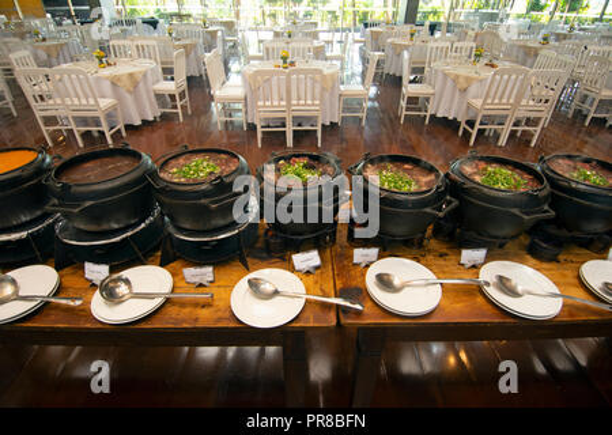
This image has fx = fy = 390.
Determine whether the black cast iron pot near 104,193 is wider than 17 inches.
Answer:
Nope
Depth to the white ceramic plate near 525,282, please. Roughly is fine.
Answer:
47 inches
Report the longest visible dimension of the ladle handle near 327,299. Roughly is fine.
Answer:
9 inches
